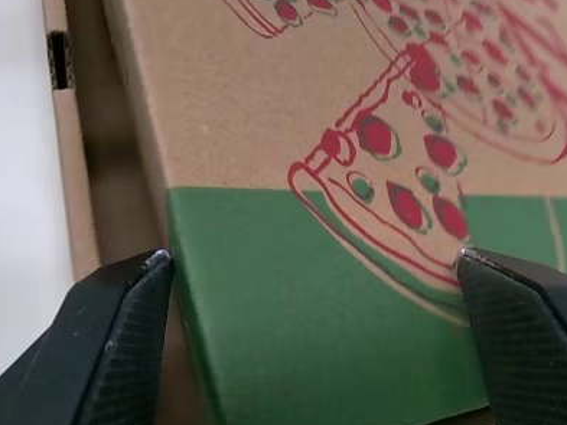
The distance between the camera and the lid @ column 316, row 298 comes out to 0.099 m.
The camera is separated from the spot at pixel column 3, row 245 by 0.166 m.
The spot at pixel column 41, row 262 appears at a camera distance of 0.167 m.
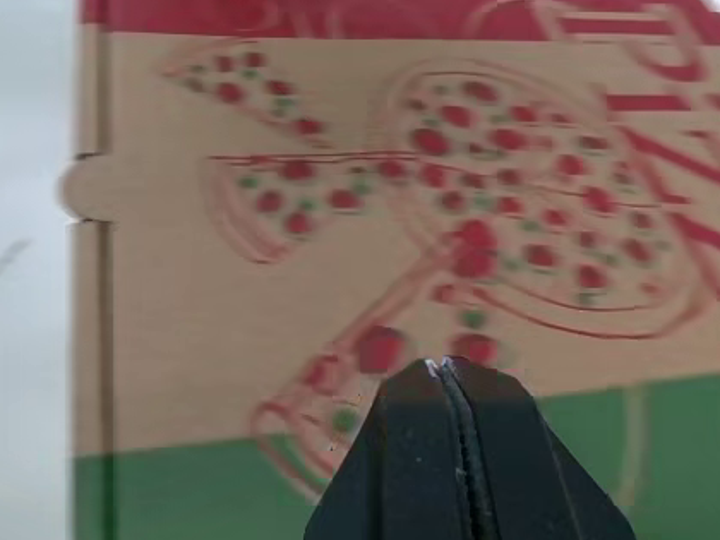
The distance between the camera and the spot at pixel column 484, row 60 comes out to 0.180 m.
The camera is separated from the spot at pixel column 546, row 136 by 0.164 m.
The spot at pixel column 436, row 340 appears at a camera distance of 0.139 m.
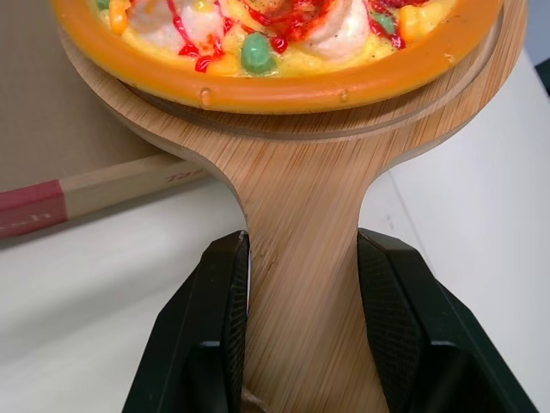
The distance between the camera and the round pale wooden peel @ column 296, row 172 comes out to 0.106 m.
The camera is separated from the spot at pixel column 133, row 305 by 0.171 m.
The spot at pixel column 299, row 264 appears at a camera distance of 0.095 m.
